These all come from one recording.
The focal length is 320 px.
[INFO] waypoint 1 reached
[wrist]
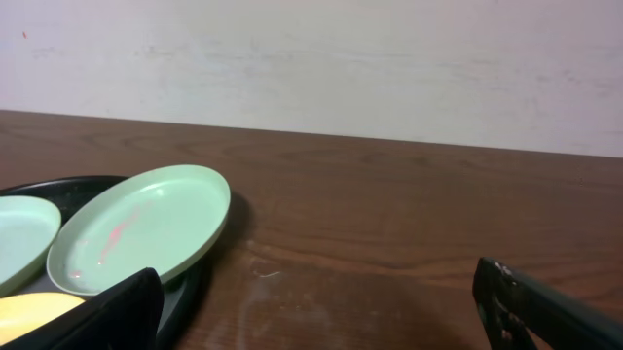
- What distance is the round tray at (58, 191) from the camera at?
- About 41.9 cm.
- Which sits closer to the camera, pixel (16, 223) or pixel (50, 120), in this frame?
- Pixel (16, 223).
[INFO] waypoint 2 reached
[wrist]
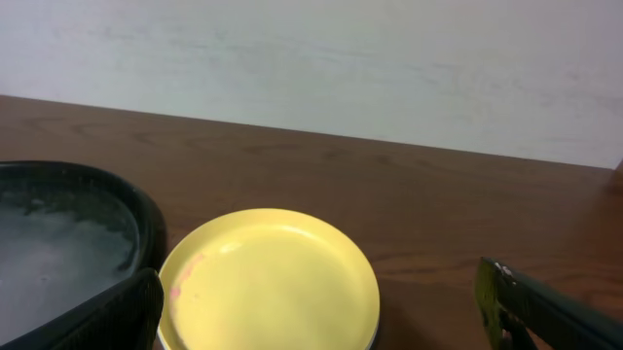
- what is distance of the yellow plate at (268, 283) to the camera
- About 29.5 cm.
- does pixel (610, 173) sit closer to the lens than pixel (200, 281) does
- Nope.
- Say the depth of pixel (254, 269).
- About 30.5 cm.
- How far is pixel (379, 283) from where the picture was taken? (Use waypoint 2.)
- About 31.8 cm.
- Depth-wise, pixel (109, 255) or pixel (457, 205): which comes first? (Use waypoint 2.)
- Pixel (109, 255).
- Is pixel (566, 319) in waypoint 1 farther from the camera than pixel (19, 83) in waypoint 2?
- Nope.
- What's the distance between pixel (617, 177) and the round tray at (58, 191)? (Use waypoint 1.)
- About 84.8 cm.
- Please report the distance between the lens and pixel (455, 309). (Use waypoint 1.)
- About 28.8 cm.
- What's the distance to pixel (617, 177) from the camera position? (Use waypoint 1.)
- About 51.4 cm.
